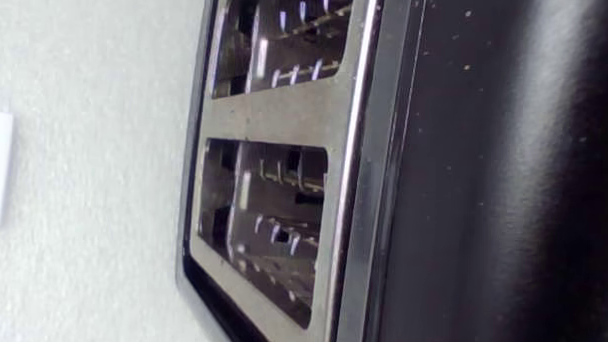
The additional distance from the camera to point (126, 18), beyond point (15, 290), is 6cm.
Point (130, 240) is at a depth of 45cm.
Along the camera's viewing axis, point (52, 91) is 47cm out.
